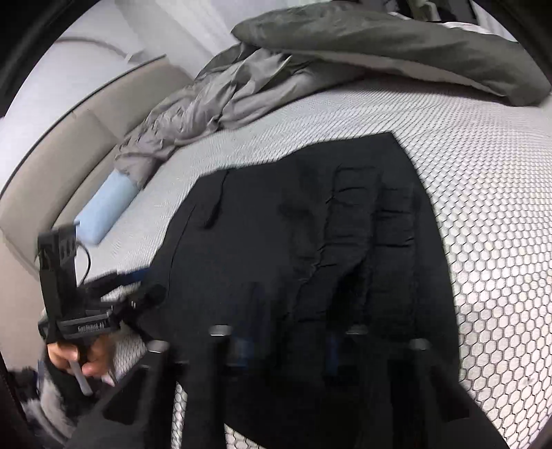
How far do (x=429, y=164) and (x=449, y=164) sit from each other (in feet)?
0.086

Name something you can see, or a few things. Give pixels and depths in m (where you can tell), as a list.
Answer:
- beige headboard [69,138]
- light blue pillow [104,211]: 0.645 m
- black pants [311,263]

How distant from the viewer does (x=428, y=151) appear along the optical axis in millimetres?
208

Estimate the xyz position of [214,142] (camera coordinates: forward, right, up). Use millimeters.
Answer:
(620, -223, 302)

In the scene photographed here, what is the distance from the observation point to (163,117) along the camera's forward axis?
0.756 metres

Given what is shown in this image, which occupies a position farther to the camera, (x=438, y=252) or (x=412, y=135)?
(x=412, y=135)

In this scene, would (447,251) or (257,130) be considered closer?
(447,251)

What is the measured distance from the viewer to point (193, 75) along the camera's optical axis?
1555 millimetres

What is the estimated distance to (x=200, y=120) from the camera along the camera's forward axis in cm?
65.9

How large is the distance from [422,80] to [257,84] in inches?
17.94

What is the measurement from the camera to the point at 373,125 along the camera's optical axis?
0.302 metres

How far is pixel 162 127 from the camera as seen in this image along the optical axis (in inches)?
29.50

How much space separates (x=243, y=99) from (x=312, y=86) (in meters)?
0.216

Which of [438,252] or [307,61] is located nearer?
[438,252]

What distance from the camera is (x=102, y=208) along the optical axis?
0.647m

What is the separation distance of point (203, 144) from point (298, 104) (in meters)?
0.363

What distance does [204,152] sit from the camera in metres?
0.594

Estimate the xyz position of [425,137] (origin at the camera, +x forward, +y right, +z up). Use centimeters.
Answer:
(22.5, 19.9, 13.7)
